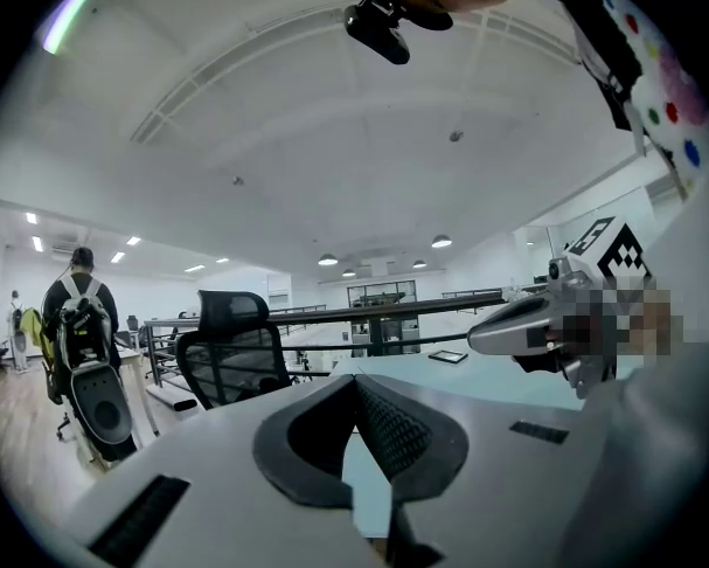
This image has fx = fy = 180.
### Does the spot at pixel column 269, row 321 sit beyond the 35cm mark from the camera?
Yes

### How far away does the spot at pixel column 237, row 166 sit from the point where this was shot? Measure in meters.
The spot at pixel column 237, row 166 sits about 2.225m away.

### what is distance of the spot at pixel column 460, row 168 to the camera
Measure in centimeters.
I'd say 261.5cm.

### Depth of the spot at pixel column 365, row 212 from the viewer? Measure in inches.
Depth: 154.9in.

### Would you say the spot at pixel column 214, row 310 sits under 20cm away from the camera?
No

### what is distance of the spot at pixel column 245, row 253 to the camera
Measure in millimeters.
Looks like 3305mm.

